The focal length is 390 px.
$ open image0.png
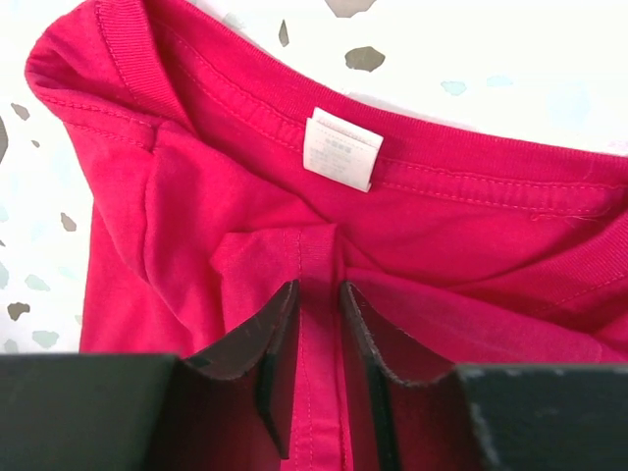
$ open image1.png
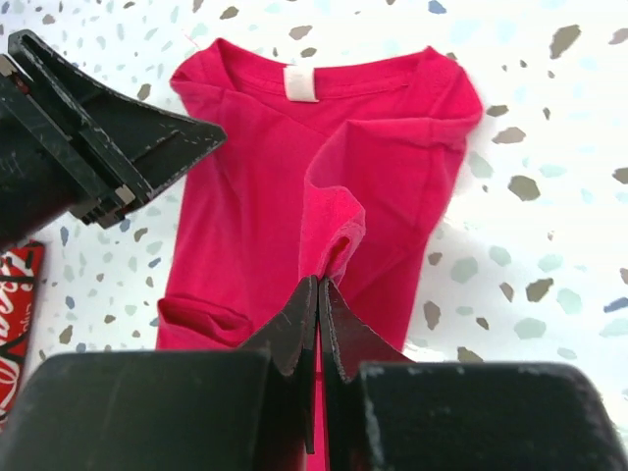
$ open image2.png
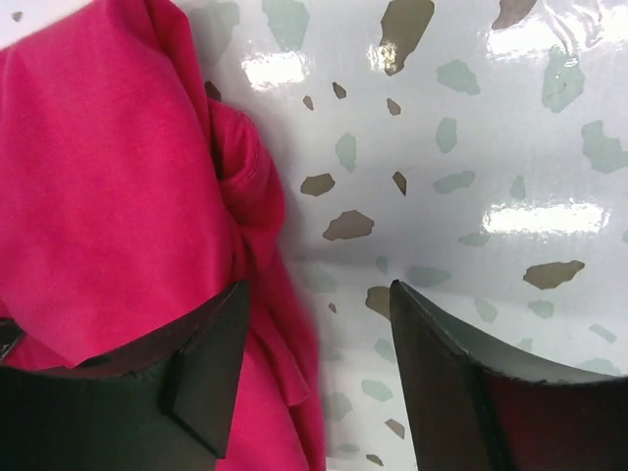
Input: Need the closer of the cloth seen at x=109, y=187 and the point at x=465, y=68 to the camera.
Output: The point at x=465, y=68
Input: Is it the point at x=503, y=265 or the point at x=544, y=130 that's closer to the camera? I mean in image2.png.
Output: The point at x=544, y=130
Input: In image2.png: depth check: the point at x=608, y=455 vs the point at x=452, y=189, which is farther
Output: The point at x=452, y=189
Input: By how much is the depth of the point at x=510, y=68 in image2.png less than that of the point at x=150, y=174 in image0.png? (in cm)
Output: 2.2 centimetres
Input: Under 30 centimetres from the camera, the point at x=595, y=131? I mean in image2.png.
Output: Yes
